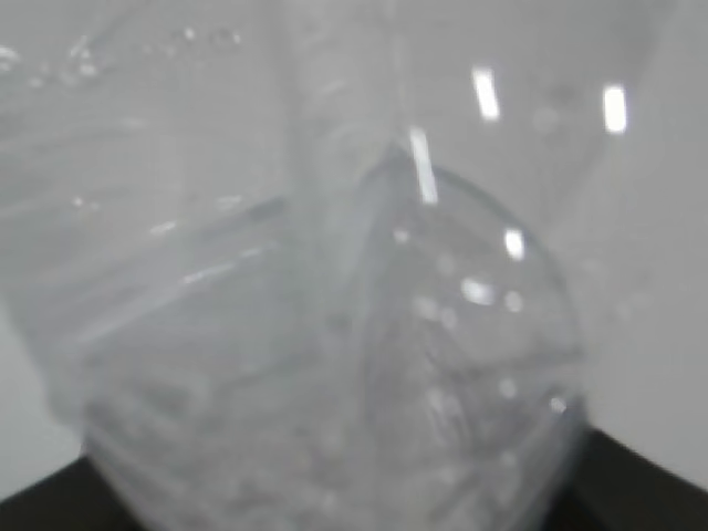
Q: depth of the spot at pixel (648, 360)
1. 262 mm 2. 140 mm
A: 1. 262 mm
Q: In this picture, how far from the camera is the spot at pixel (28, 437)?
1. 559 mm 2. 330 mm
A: 2. 330 mm
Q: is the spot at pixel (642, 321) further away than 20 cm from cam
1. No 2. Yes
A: 2. Yes
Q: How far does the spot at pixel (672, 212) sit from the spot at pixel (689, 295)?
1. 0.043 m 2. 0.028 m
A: 1. 0.043 m
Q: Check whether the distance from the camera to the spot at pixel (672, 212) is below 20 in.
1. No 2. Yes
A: 2. Yes
